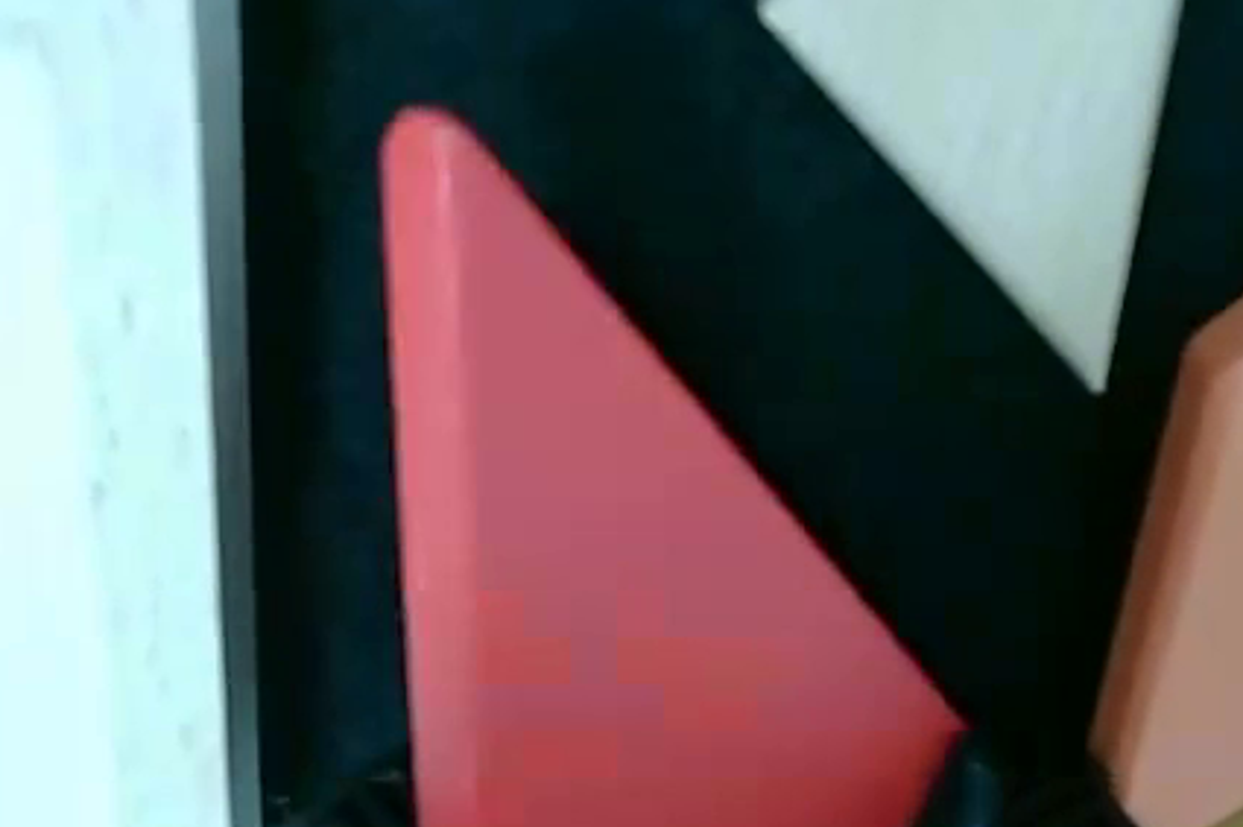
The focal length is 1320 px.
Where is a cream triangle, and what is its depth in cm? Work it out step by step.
Pixel: (1001, 62)
Edge pixels: (807, 72), (1154, 141)
Span in the image = √((1154 − 807)² + (141 − 72)²) = 354 px
Physical span ≈ 2.3 cm
Depth = focal length × physical span / span in the image = 1320 × 2.3 / 354 = 8.6 cm
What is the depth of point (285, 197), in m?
0.10
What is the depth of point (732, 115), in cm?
9.3
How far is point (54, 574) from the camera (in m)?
0.11
